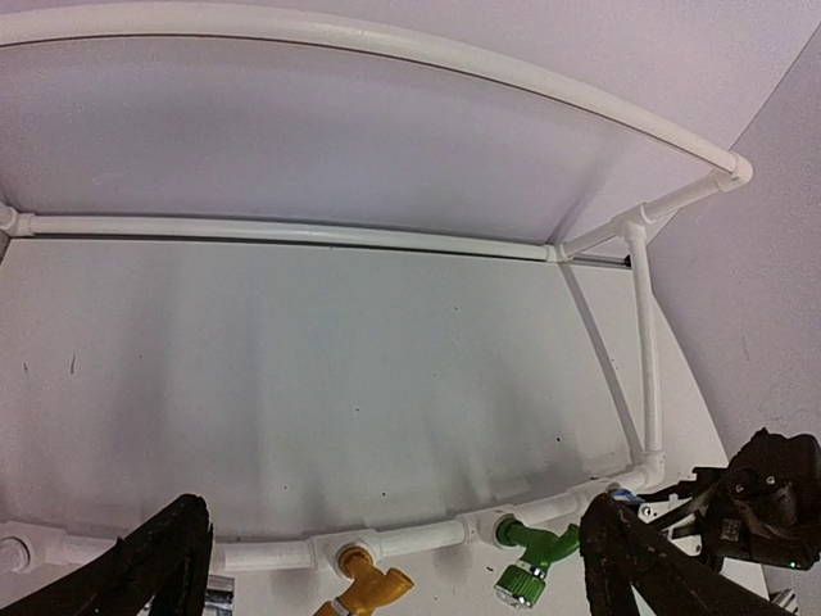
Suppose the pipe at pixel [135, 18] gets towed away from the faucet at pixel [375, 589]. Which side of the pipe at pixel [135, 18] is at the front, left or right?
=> left
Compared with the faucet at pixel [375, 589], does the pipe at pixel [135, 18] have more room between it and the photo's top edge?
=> no
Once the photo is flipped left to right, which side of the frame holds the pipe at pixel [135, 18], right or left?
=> right
